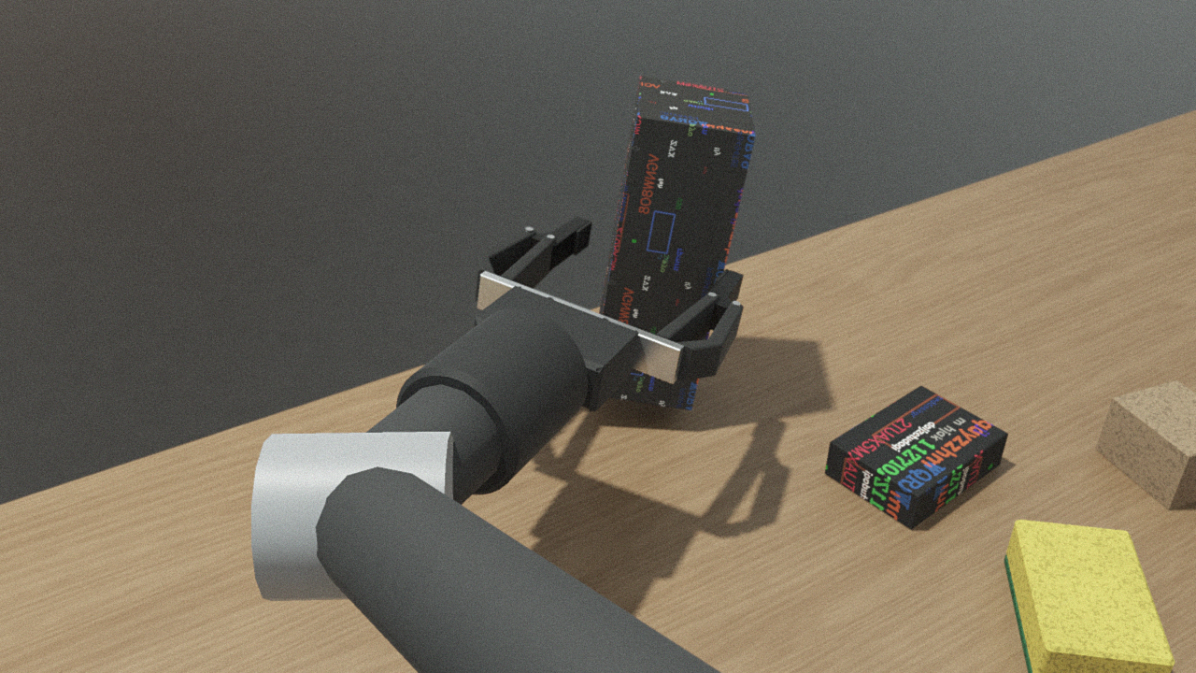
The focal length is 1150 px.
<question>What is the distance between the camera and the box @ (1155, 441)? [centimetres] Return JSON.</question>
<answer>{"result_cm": 70.6}</answer>
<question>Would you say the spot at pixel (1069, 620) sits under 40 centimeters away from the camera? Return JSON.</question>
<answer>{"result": false}</answer>
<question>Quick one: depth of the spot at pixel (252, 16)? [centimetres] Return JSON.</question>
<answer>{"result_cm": 414.5}</answer>
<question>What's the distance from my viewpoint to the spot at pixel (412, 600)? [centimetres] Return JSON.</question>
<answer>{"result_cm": 35.1}</answer>
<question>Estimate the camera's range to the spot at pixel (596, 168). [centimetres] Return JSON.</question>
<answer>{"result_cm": 314.3}</answer>
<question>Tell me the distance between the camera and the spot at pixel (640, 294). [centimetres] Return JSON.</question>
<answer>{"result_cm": 71.0}</answer>
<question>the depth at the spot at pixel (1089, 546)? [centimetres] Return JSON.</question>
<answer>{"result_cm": 63.3}</answer>
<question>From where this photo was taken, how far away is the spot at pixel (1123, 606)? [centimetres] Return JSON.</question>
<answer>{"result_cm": 59.6}</answer>
